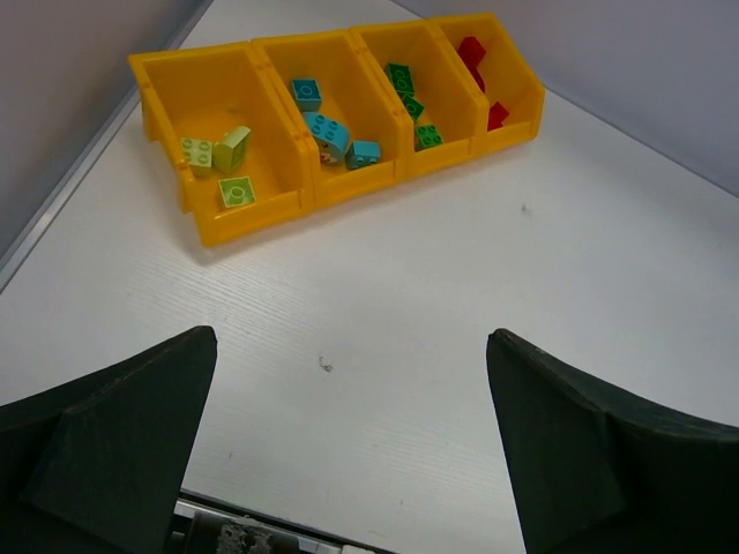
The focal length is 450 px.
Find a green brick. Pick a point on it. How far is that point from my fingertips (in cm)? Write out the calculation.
Where the fingertips would meet: pixel (348, 335), depth ≈ 14.9 cm
Green brick: pixel (229, 152), depth ≈ 44.6 cm
Forward = object depth - fingertip depth = 44.6 - 14.9 = 29.7 cm
Right of the fingertips ≈ -12.9 cm
Down from the fingertips ≈ -14.7 cm
Distance = √(forward² + right² + down²) = √(29.7² + (-12.9)² + (-14.7)²) = 35.6 cm
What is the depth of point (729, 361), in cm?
63.9
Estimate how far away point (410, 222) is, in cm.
53.8
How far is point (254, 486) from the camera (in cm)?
38.6
